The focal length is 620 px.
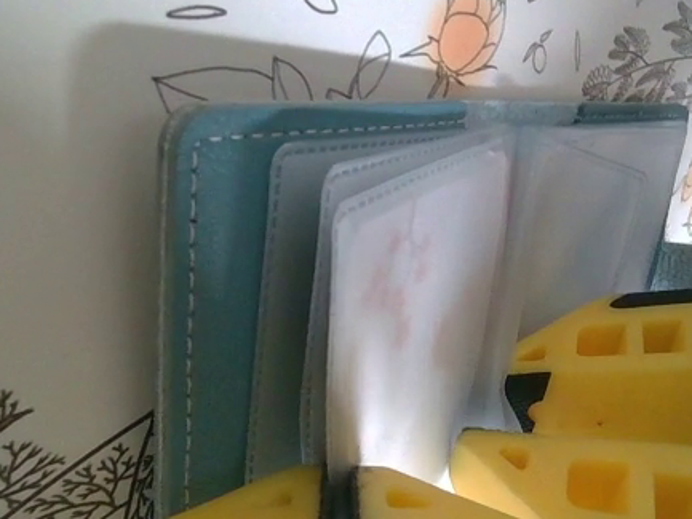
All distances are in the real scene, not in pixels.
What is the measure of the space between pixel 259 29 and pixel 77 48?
24 millimetres

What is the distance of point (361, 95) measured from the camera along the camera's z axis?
3.79 inches

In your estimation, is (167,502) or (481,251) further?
(481,251)

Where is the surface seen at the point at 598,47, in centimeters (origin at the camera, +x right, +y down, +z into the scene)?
(5.6, -4.7, 14.0)

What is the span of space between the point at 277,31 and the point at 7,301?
0.048 meters

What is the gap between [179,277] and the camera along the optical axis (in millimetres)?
78

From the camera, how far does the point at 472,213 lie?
0.393ft

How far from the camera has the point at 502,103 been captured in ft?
0.390

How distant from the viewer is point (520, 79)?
124 mm

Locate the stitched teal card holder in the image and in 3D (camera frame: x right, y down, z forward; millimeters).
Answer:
(203, 299), at (-19, 5, 81)

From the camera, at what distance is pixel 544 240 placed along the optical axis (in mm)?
146

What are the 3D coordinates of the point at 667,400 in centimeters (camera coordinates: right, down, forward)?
(6.4, 2.8, 12.4)

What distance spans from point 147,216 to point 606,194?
0.408 feet

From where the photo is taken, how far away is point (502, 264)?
13.7 centimetres

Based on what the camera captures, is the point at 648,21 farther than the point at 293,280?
Yes

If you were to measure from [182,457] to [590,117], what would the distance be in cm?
11.3

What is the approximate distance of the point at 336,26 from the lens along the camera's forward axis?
0.292 ft

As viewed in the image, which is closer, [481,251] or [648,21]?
[481,251]
